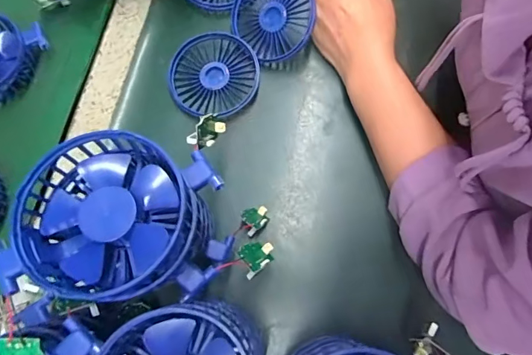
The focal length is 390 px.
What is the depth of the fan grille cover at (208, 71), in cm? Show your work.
Endpoints: (167, 76), (260, 76)
True size ~ 9.4 cm
Size in pixels = 260 - 167 = 93 px
Depth = focal length * true size / size in pixels = 390 * 9.4 / 93 = 39.4 cm
